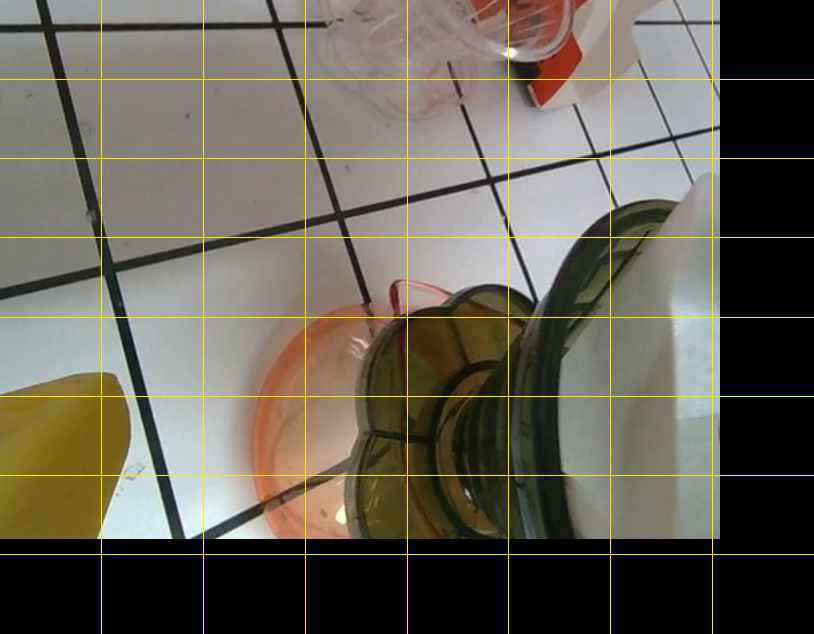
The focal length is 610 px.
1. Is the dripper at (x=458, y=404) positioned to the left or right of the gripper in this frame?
Right
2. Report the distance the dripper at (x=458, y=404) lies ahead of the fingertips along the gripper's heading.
60 mm
